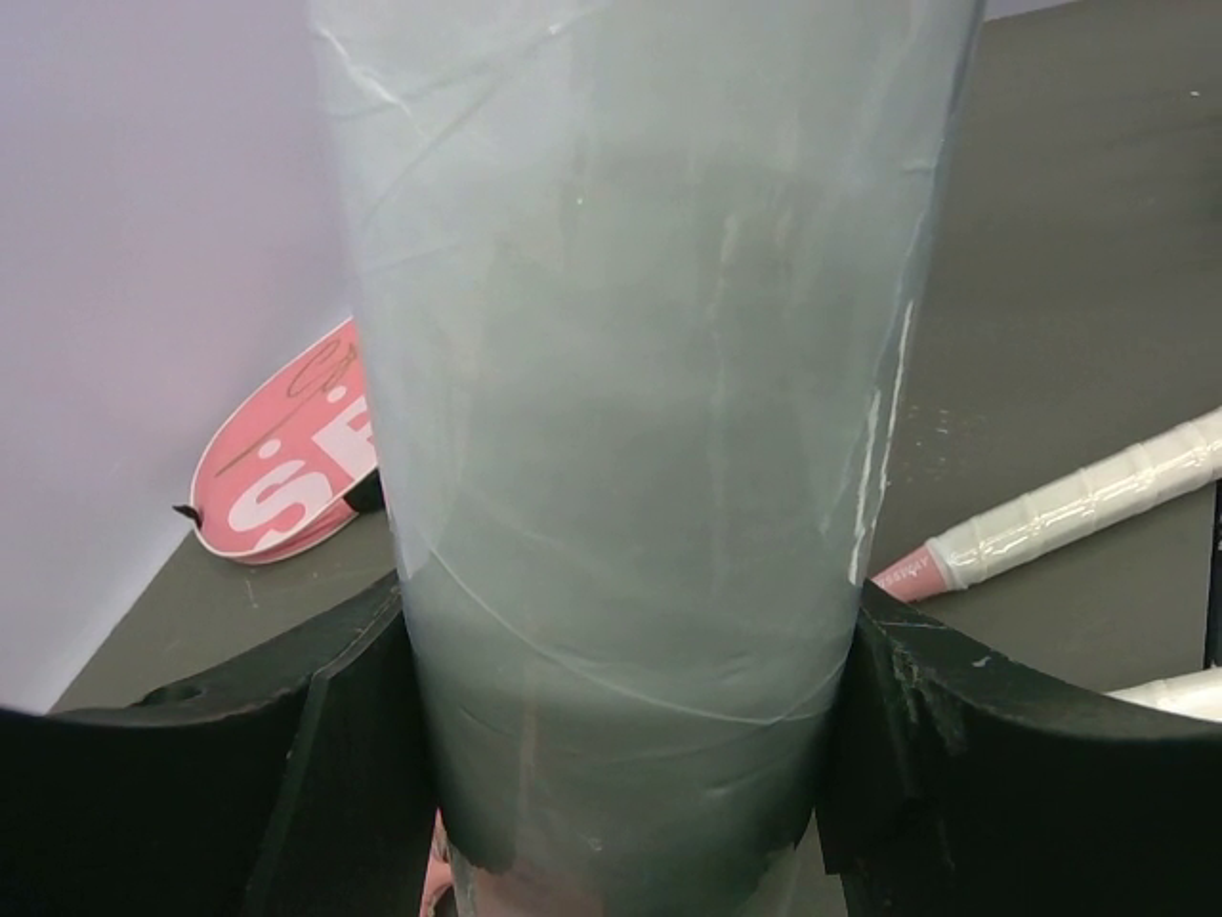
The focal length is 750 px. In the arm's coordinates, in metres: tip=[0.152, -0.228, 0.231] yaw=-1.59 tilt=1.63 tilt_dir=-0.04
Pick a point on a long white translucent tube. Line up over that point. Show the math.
Long white translucent tube: at (642, 218)
Going straight down, the gripper lands at: (866, 851)
Error right in the image ≈ 0.043 m (measured in the arm's xy plane; from this camera angle, the point appears left of the landing spot)
Error up in the image ≈ -0.038 m (measured in the arm's xy plane; from this camera angle, the point appears above the landing spot)
Image right, in the arm's axes = (cos(yaw), sin(yaw)) = (cos(-1.59), sin(-1.59)) = (-0.019, -1.000)
Image up, in the arm's axes = (-sin(yaw), cos(yaw)) = (1.000, -0.019)
Move = error right × image right + error up × image up = 0.043 × (-0.019, -1.000) + (-0.038) × (1.000, -0.019) = (-0.039, -0.042) m
Goal = tip + move = (0.152, -0.228) + (-0.039, -0.042) = (0.113, -0.270) m
Length of the move = √((-0.039)² + (-0.042)²) = 0.057 m
Lined up before the move (within 0.02 m)? 0.057 ≥ 0.02, so no
